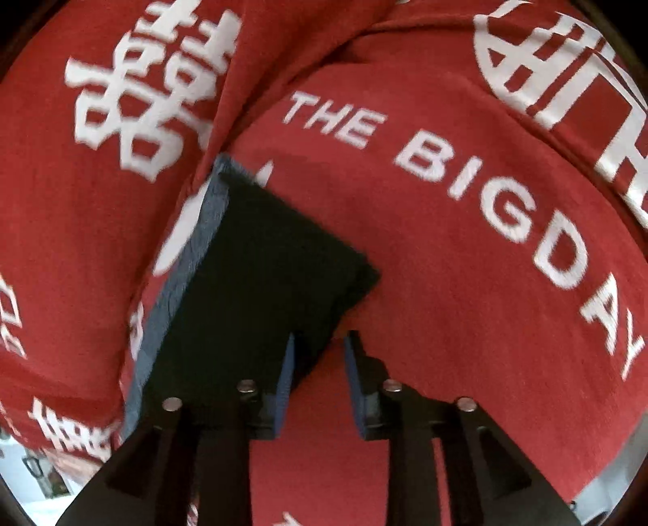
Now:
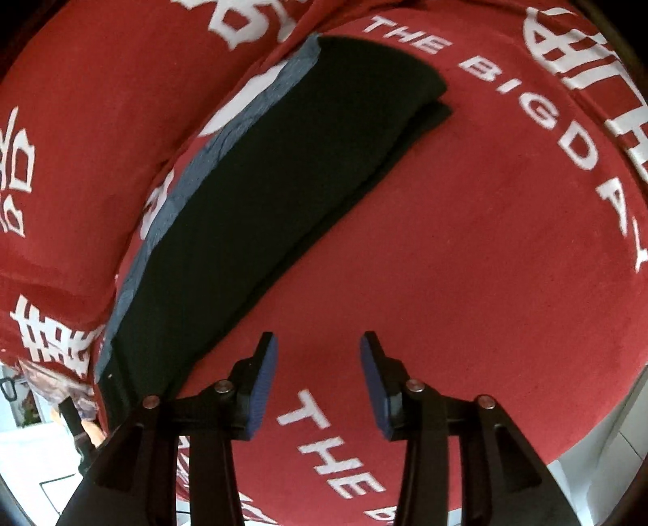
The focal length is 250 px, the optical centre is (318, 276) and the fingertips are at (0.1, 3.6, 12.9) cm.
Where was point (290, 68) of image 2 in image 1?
[207, 209]
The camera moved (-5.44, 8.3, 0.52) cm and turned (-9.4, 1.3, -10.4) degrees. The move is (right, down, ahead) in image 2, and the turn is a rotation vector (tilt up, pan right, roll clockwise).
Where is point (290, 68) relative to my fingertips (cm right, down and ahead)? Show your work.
Same point in image 1: (207, 209)
Lens distortion: significant, but it mostly cancels in the depth
With the camera's turn undone = (207, 209) rotated by (9.4, -1.3, 10.4) degrees = (211, 140)
Parallax in x = 211 - 290 = -79 px
Pixels from centre = 211 - 318 = -107 px
Depth = (focal length × move right - pixels from centre × move ahead) / parallax = (250 × (-5.44) - (-107) × 0.52) / (-79) = (-1360 - (-55.64)) / (-79) = -1304.36 / (-79) = 16.5 cm
Right of the camera ≈ -2.5 cm
Down from the camera ≈ -18.7 cm
Offset = (right, down, depth) - fingertips = (-2.5, -18.7, 16.5) - (0.1, 3.6, 12.9) = (-2.6, -22.3, 3.6) cm
Between the fingers? no
